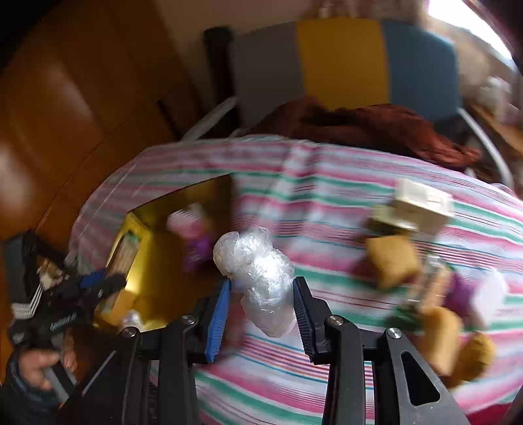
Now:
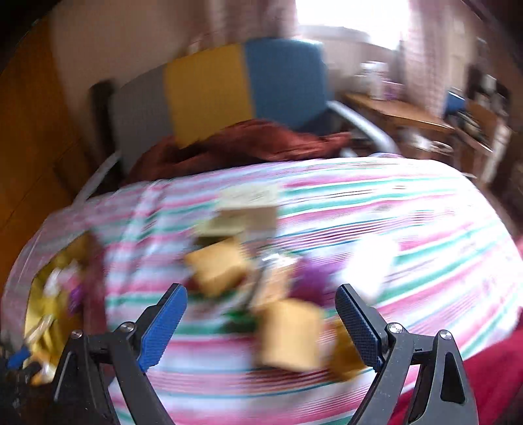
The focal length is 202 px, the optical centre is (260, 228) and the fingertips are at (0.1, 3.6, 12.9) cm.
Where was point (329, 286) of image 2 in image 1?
[468, 306]
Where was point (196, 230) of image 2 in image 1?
[373, 214]
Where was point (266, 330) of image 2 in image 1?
[433, 334]
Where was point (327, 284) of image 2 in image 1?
[468, 303]
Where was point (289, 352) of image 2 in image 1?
[443, 358]
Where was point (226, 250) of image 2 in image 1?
[404, 246]
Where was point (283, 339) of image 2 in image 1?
[443, 346]
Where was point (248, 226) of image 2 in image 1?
[416, 224]
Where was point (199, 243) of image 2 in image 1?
[368, 226]
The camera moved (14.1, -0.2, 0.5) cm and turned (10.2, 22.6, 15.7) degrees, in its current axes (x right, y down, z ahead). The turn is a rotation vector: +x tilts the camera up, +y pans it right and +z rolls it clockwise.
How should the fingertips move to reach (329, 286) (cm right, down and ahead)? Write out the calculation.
Same point in image 1: (468, 306)
Lens distortion: too large to triangulate
Depth by eye ~ 21.5 cm
Right of the camera ~ 8.0 cm
Down from the camera ~ 6.6 cm
From the fingertips = (right, down, depth) - fingertips = (8.0, 6.6, 21.5) - (0.1, 3.6, 12.9) = (7.9, 3.0, 8.6) cm
If I closed now, would that point be between the fingertips? no
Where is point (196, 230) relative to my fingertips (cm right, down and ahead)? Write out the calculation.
Same point in image 1: (373, 214)
Lens distortion: too large to triangulate
Depth by eye ~ 28.6 cm
Right of the camera ~ -9.5 cm
Down from the camera ~ 0.2 cm
From the fingertips = (right, down, depth) - fingertips = (-9.5, 0.2, 28.6) - (0.1, 3.6, 12.9) = (-9.6, -3.4, 15.7) cm
If I closed now, would that point be between the fingertips? no
